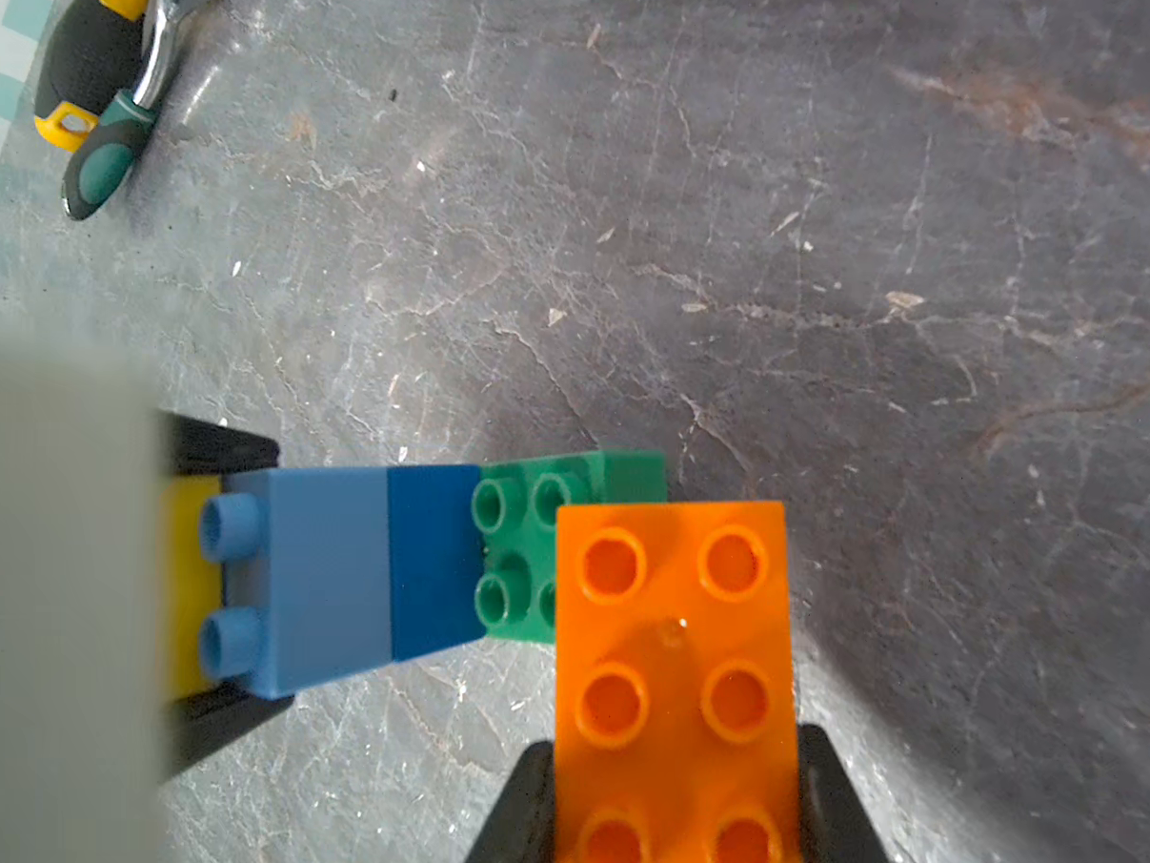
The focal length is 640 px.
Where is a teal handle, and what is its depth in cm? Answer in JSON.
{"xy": [113, 145], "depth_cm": 29.5}
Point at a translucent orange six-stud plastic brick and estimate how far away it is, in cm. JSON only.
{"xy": [672, 609], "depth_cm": 8.8}
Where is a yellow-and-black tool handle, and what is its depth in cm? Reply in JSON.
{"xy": [94, 50], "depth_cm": 29.4}
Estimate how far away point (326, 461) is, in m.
0.218
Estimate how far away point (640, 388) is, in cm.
15.9
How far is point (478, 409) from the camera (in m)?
0.185
